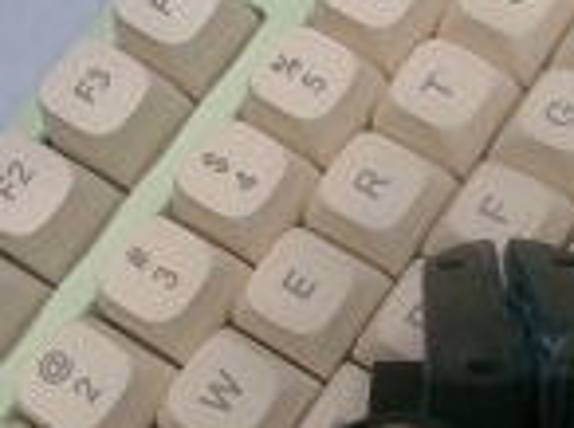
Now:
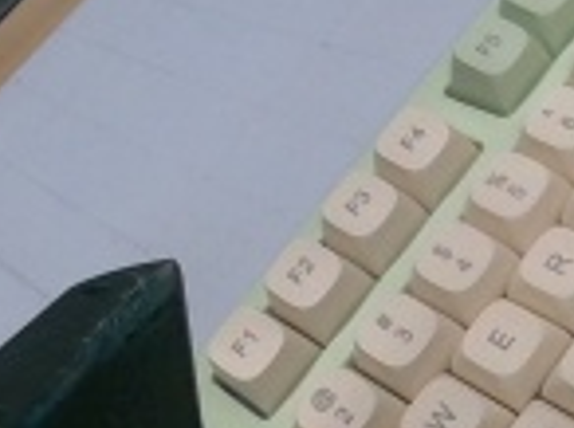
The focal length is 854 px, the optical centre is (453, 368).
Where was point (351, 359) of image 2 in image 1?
[94, 306]
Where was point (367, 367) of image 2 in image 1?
[117, 318]
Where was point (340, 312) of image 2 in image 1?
[74, 239]
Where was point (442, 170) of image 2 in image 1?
[210, 46]
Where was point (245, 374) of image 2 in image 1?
out of view
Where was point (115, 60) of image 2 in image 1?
out of view
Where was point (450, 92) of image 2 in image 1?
out of view
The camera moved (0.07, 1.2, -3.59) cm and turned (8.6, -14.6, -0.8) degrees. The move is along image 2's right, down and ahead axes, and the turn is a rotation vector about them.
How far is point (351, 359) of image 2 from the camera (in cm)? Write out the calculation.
Same point in image 1: (94, 306)
Lens distortion: small
Without the rotation = (94, 306) rotated by (-8.6, 14.6, 0.8) degrees = (330, 432)
Parallax in y = 432 - 359 = 73 px
Pixels from centre = 432 - 368 = 64 px
Depth = (focal length * move down - pixels from centre * move ahead) / parallax = (854 * 1.2 - 64 * (-3.59)) / 73 = (1024.8 - (-229.76)) / 73 = 1254.56 / 73 = 17.2 cm
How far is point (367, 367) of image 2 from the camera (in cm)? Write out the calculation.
Same point in image 1: (117, 318)
Lens distortion: small
Without the rotation = (117, 318) rotated by (-8.6, 14.6, 0.8) degrees = (350, 443)
Parallax in y = 443 - 367 = 76 px
Pixels from centre = 443 - 368 = 75 px
Depth = (focal length * move down - pixels from centre * move ahead) / parallax = (854 * 1.2 - 75 * (-3.59)) / 76 = (1024.8 - (-269.25)) / 76 = 1294.05 / 76 = 17.0 cm
